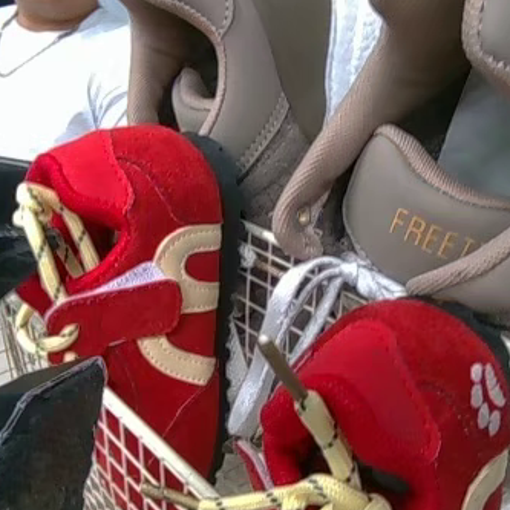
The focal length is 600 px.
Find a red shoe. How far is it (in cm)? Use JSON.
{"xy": [149, 313], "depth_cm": 19.1}
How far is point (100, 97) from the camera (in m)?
0.881
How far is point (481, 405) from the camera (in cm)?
13.3
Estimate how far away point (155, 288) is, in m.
0.190
